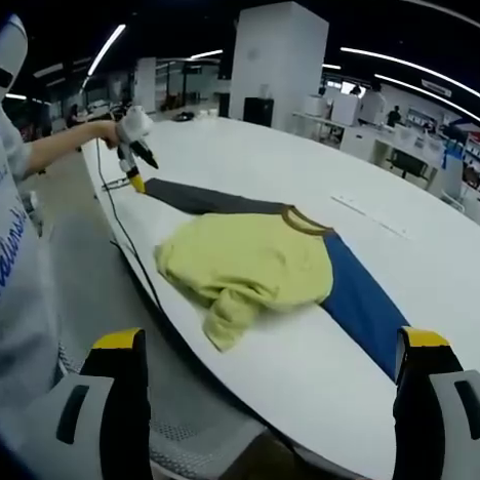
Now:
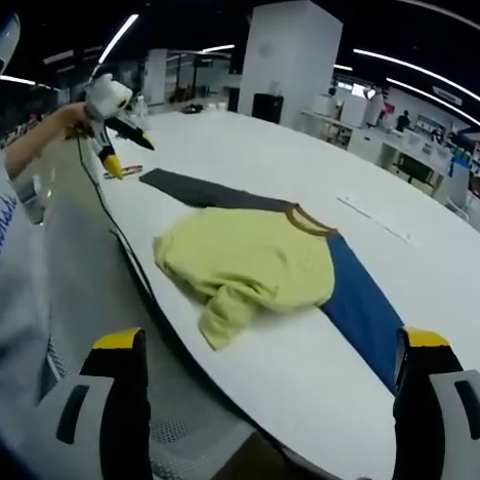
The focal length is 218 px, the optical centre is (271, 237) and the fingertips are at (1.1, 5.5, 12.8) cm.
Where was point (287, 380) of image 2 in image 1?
[292, 376]
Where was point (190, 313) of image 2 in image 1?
[194, 317]
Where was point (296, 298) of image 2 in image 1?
[297, 298]
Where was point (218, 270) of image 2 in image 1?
[219, 274]
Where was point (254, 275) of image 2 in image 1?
[255, 277]
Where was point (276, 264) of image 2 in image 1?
[275, 265]
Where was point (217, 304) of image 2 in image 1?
[221, 307]
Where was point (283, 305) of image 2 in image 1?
[283, 304]
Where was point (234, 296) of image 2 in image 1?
[236, 299]
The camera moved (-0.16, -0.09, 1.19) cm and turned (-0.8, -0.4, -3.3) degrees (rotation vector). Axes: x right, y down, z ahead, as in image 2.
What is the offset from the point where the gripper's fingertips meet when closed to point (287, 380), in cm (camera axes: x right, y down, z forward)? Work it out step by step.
Same point in image 1: (292, 376)
Lens distortion: too large to triangulate
Estimated depth ≈ 24.1 cm
Right of the camera ≈ 2.2 cm
Down from the camera ≈ 18.8 cm
Offset = (right, down, depth) - fingertips = (2.2, 18.8, 24.1) - (1.1, 5.5, 12.8) = (1.1, 13.3, 11.3) cm
Is that point where the fingertips would close? no
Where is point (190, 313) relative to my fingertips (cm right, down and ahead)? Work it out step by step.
Same point in image 1: (194, 317)
Lens distortion: too large to triangulate
Estimated depth ≈ 29.4 cm
Right of the camera ≈ -12.0 cm
Down from the camera ≈ 11.3 cm
Offset = (right, down, depth) - fingertips = (-12.0, 11.3, 29.4) - (1.1, 5.5, 12.8) = (-13.1, 5.8, 16.6) cm
Is that point where the fingertips would close? no
